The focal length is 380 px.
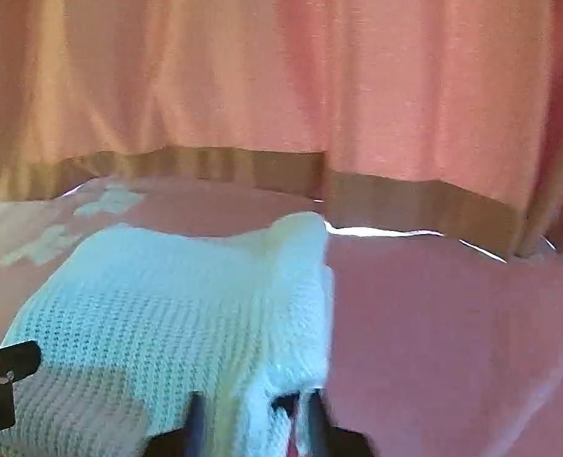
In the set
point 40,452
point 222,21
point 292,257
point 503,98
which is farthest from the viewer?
point 222,21

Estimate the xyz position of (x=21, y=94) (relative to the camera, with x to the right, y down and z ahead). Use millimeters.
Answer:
(-416, -247, 506)

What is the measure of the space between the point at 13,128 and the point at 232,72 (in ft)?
1.254

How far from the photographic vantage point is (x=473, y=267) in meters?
0.427

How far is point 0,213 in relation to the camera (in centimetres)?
53.3

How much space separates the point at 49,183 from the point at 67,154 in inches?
2.76

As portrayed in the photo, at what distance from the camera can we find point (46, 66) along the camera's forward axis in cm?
48.0

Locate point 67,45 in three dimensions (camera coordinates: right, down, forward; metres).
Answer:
(-0.302, -0.290, 0.461)

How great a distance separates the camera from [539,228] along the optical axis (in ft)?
1.419

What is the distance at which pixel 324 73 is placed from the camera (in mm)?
449

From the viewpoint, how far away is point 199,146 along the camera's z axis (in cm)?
54.3

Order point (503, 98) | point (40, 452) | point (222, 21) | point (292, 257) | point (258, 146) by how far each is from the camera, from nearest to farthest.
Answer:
point (40, 452), point (292, 257), point (503, 98), point (222, 21), point (258, 146)

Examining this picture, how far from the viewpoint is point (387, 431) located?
23.1 centimetres

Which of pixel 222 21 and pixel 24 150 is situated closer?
pixel 222 21

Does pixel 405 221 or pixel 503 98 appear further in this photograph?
pixel 405 221

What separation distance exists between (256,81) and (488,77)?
28.3 centimetres

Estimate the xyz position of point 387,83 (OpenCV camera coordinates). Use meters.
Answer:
(0.118, -0.166, 0.400)

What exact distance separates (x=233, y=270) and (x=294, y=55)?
1.043ft

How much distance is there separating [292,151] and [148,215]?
0.711 ft

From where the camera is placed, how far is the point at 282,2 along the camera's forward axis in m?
0.424

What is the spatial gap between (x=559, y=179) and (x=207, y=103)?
0.472m

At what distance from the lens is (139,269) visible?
0.844 ft
